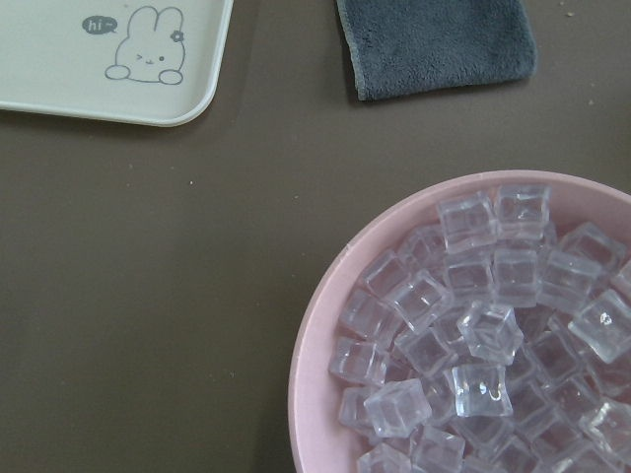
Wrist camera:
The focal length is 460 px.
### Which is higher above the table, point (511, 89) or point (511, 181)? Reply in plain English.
Point (511, 181) is higher.

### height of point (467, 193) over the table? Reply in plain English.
It's 9.0 centimetres up.

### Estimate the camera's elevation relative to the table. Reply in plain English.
The camera is at 30.0 centimetres.

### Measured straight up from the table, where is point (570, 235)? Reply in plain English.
It's 7.6 centimetres up.

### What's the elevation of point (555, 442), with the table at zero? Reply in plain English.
Its height is 6.0 centimetres.

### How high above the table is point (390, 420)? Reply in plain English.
Its height is 6.0 centimetres.

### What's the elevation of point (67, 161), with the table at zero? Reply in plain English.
Its height is 0.0 centimetres.

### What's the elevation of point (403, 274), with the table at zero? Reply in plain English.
Its height is 6.2 centimetres.

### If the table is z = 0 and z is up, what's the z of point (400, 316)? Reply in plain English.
Its height is 5.9 centimetres.

